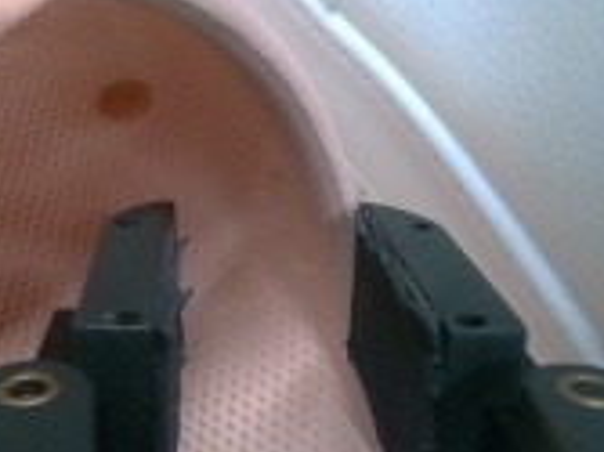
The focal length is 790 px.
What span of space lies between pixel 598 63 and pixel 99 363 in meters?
0.081

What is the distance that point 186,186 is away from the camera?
0.126 metres

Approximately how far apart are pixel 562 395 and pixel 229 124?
0.056m

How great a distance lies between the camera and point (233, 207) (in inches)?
4.72

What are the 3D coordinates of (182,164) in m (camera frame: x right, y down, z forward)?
(-0.020, -0.010, 0.127)

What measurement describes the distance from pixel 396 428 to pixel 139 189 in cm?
6.4

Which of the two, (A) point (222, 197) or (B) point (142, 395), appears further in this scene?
(A) point (222, 197)

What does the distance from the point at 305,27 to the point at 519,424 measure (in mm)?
103

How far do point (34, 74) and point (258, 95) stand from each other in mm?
67

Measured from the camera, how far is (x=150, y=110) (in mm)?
137

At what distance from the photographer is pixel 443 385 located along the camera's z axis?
8.0 centimetres

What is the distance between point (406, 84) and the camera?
0.472 ft

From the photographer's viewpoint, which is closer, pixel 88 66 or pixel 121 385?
pixel 121 385

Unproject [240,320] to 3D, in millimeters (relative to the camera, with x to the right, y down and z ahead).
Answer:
(-9, 14, 113)

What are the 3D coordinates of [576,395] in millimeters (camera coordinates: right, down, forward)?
(25, 16, 75)

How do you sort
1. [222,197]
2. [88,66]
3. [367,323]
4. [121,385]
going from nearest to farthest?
1. [121,385]
2. [367,323]
3. [222,197]
4. [88,66]

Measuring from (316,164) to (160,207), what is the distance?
25 mm

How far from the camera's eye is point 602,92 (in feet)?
0.379

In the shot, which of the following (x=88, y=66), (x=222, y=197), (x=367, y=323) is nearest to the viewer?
(x=367, y=323)

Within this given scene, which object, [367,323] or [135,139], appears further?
[135,139]

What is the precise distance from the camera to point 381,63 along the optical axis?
147 millimetres

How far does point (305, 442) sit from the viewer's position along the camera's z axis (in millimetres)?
102

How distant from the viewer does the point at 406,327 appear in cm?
8.6
